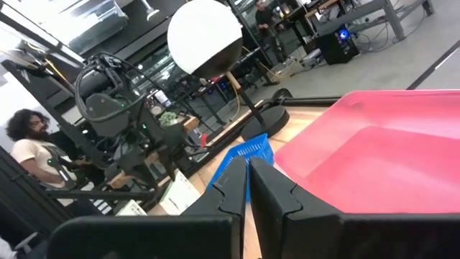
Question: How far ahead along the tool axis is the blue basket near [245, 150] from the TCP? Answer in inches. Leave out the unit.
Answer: 15.7

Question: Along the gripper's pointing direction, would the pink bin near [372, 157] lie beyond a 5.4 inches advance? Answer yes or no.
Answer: yes

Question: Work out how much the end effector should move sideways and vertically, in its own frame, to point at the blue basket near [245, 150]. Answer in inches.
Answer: right 1.1, down 7.2

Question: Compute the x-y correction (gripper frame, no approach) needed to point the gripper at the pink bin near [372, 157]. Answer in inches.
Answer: right 7.9, down 4.1

